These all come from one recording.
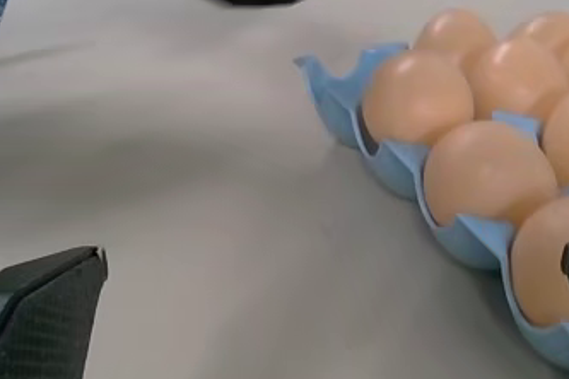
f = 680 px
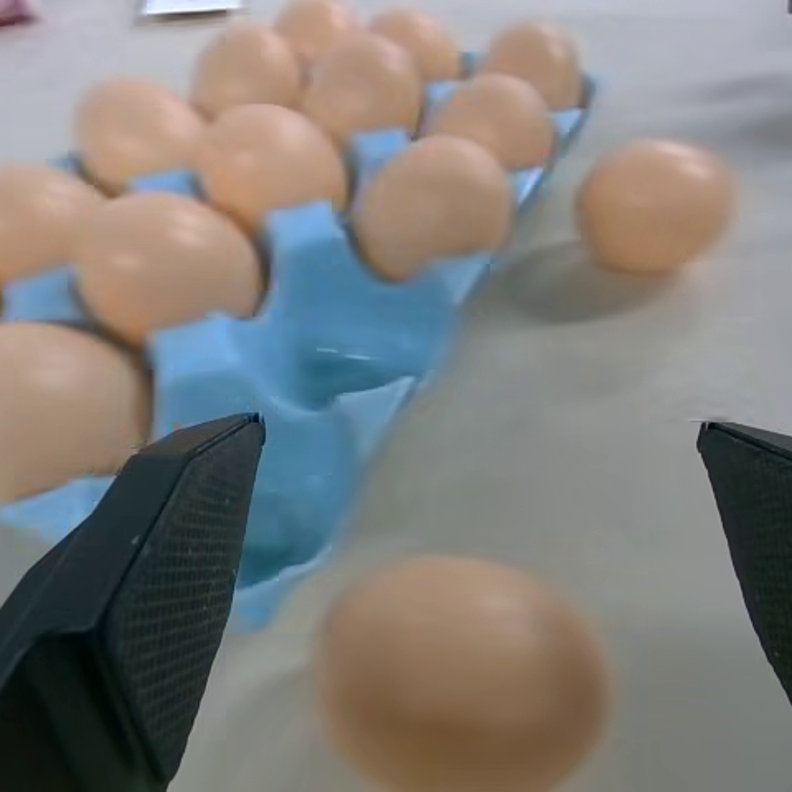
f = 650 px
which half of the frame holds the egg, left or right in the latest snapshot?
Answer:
right
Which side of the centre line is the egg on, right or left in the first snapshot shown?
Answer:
right
